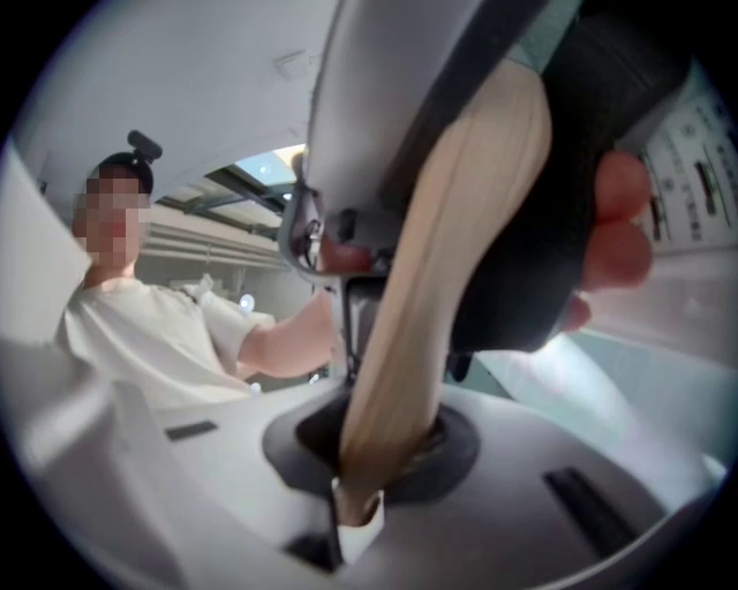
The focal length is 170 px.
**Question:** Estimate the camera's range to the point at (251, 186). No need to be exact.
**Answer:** 151 cm

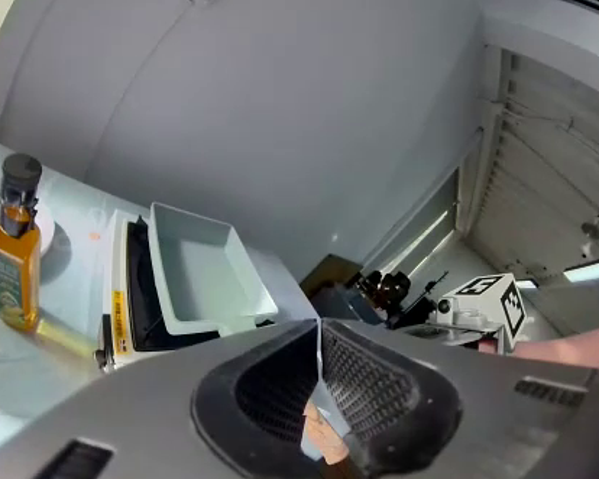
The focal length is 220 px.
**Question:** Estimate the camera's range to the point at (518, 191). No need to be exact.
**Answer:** 184 cm

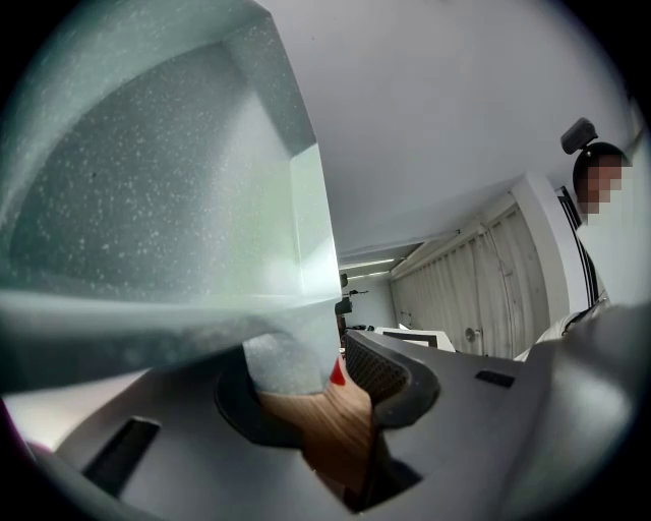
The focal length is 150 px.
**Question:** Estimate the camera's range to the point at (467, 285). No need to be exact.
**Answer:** 174 cm

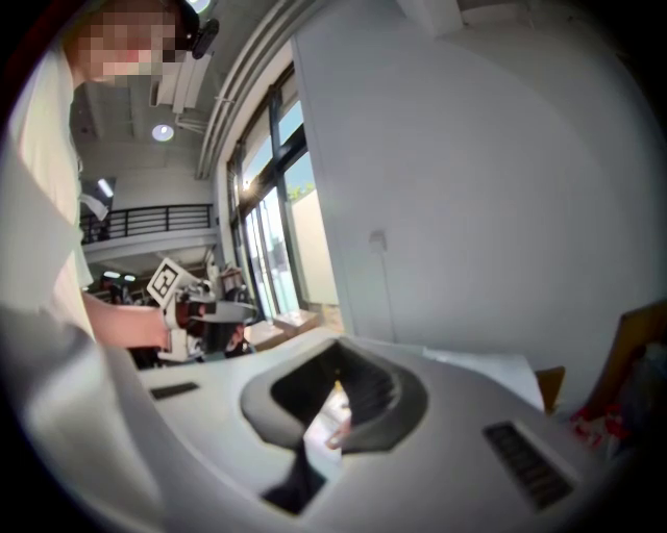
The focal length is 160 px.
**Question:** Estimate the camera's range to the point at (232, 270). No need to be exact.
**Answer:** 291 cm

